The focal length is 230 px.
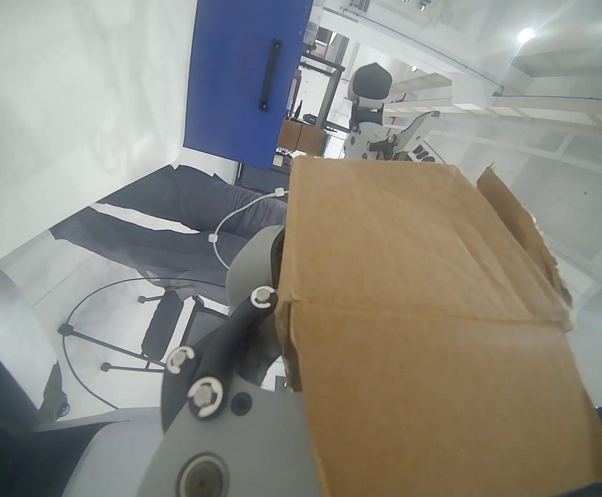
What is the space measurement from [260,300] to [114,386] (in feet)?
7.23

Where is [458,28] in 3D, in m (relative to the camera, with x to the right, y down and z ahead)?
(3.215, -4.263, 3.895)

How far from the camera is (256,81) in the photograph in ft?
1.64

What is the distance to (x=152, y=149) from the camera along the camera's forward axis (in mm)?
355

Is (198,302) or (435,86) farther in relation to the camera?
(435,86)

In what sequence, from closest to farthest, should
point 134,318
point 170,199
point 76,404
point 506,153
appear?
point 170,199 < point 76,404 < point 134,318 < point 506,153

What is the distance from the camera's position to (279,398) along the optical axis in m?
0.06

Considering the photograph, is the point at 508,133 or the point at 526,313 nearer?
the point at 526,313

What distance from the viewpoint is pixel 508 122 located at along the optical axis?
4.23m

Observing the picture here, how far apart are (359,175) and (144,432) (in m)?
0.45

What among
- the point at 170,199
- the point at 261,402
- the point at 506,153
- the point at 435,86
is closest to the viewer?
the point at 261,402

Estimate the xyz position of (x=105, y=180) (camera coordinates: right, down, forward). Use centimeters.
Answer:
(-23.0, -8.3, 26.6)

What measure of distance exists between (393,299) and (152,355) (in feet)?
5.15

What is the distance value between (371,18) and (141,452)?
19.809 ft

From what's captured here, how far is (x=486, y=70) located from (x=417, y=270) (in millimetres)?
6614

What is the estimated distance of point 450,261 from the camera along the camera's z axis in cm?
8.2

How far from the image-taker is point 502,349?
0.206 feet

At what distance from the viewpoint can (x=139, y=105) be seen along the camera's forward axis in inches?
11.54

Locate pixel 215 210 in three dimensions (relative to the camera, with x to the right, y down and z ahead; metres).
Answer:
(-0.289, -0.144, 0.840)

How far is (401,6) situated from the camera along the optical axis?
12.451 feet

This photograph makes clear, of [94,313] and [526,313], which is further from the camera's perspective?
[94,313]

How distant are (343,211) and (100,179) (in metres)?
0.30

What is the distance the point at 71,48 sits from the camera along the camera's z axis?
17.0 centimetres
